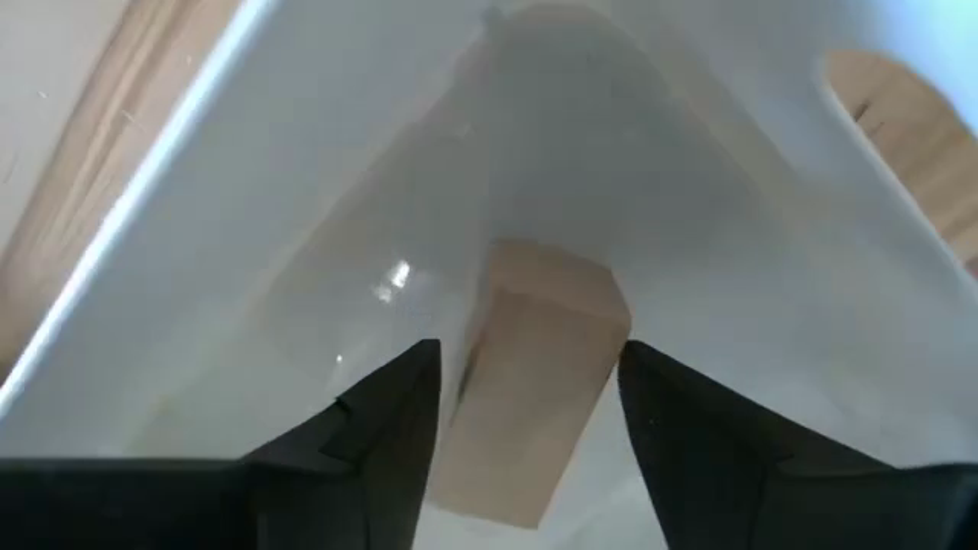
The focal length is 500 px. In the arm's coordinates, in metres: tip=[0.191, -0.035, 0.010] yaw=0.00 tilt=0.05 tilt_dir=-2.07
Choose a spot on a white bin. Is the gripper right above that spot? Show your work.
White bin: at (650, 145)
Spot straight below the gripper: (538, 366)
Offset right in the picture ≈ 0.027 m
Offset up in the picture ≈ 0.044 m
Picture right, in the arm's axes = (cos(yaw), sin(yaw)) = (cos(0.00), sin(0.00)) = (1.000, 0.000)
Picture up, in the arm's axes = (-sin(yaw), cos(yaw)) = (0.000, 1.000)
Move = offset right × picture right + offset up × picture up = 0.027 × (1.000, 0.000) + 0.044 × (0.000, 1.000) = (0.027, 0.044) m
Goal = tip + move = (0.191, -0.035) + (0.027, 0.044) = (0.218, 0.009) m
Length of the move = √(0.027² + 0.044²) = 0.052 m
Lined up (within 0.02 m)? 0.052 ≥ 0.02, so no
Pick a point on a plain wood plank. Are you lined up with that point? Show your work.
Plain wood plank: at (168, 31)
Spot straight below the gripper: (538, 366)
Offset right in the picture ≈ -0.082 m
Offset up in the picture ≈ 0.069 m
Picture right, in the arm's axes = (cos(yaw), sin(yaw)) = (cos(0.00), sin(0.00)) = (1.000, 0.000)
Picture up, in the arm's axes = (-sin(yaw), cos(yaw)) = (0.000, 1.000)
Move = offset right × picture right + offset up × picture up = -0.082 × (1.000, 0.000) + 0.069 × (0.000, 1.000) = (-0.082, 0.069) m
Goal = tip + move = (0.191, -0.035) + (-0.082, 0.069) = (0.109, 0.034) m
Length of the move = √((-0.082)² + 0.069²) = 0.107 m
Lined up (within 0.02 m)? 0.107 ≥ 0.02, so no
